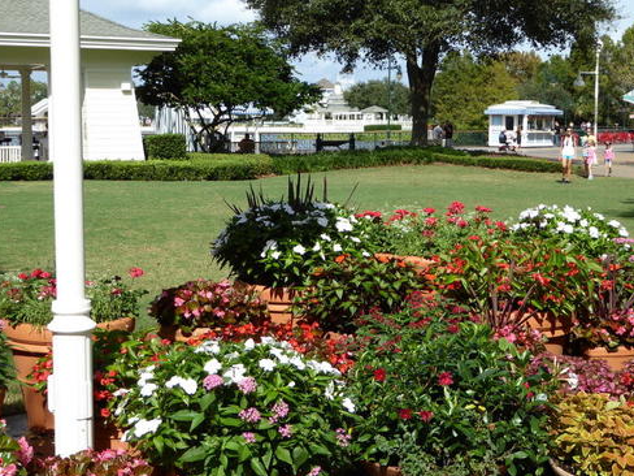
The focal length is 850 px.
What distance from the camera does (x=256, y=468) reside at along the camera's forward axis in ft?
11.5

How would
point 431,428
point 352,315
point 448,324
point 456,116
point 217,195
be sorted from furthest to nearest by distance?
point 456,116, point 217,195, point 352,315, point 448,324, point 431,428

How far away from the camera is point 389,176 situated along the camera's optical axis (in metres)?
26.8

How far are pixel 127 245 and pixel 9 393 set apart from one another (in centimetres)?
629

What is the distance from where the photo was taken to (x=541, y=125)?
5829 centimetres

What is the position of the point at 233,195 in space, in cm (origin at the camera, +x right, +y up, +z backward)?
(-194, 98, -1964)

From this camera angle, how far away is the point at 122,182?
2288 centimetres

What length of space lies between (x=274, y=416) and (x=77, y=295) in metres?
0.99

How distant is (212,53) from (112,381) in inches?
1121

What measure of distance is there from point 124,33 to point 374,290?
22645mm

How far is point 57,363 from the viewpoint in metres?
3.67

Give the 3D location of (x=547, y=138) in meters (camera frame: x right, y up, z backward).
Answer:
(15.58, 6.72, -56.94)

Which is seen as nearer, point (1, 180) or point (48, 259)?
point (48, 259)

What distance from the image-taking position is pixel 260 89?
3155 cm

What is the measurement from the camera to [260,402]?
3.67 m

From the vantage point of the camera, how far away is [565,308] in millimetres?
5518

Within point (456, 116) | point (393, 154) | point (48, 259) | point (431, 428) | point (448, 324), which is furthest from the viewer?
point (456, 116)

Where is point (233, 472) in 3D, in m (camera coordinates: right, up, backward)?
(-0.35, -0.99, -3.57)

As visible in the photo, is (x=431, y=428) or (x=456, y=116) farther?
(x=456, y=116)

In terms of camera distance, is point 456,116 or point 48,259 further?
point 456,116

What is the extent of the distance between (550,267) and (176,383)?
2.95 meters

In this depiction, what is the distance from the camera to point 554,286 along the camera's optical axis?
550cm

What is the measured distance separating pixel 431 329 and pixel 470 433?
823 millimetres
